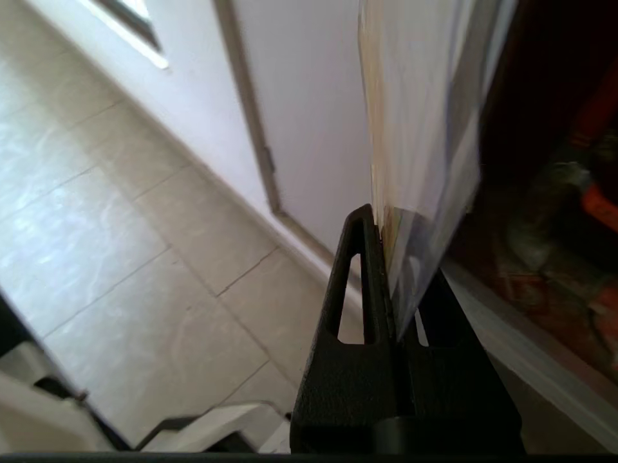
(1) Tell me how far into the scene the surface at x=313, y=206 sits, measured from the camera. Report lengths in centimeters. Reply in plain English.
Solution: The surface at x=313, y=206 is at a depth of 117.7 cm.
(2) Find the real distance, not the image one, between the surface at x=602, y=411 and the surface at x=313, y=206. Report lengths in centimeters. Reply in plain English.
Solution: A string stretched from the surface at x=602, y=411 to the surface at x=313, y=206 would measure 89.1 cm.
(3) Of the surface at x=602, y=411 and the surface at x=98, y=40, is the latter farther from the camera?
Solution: yes
